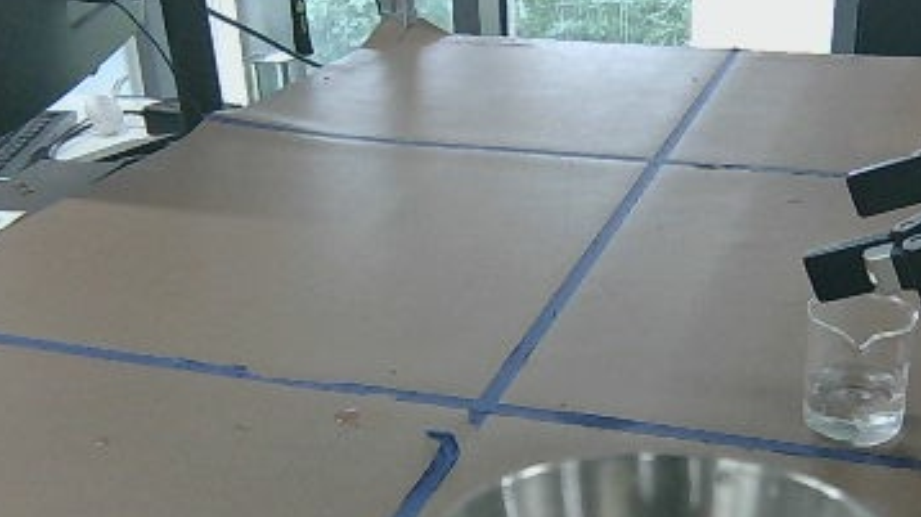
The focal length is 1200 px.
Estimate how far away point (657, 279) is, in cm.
72.4
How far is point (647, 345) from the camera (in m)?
0.646
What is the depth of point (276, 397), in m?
0.599
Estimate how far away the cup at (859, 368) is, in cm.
52.8
